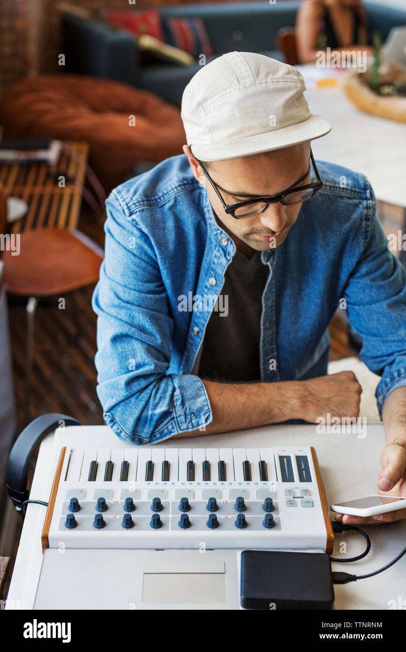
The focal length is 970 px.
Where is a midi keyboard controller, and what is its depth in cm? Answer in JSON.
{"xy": [184, 497], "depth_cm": 121.9}
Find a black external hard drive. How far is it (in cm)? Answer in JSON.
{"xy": [285, 580], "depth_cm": 114.5}
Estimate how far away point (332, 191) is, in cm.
149.2
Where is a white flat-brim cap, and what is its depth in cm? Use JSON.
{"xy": [247, 108], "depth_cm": 126.1}
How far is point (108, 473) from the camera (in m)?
1.262
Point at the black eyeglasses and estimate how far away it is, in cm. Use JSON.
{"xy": [265, 201], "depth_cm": 129.1}
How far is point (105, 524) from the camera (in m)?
1.200
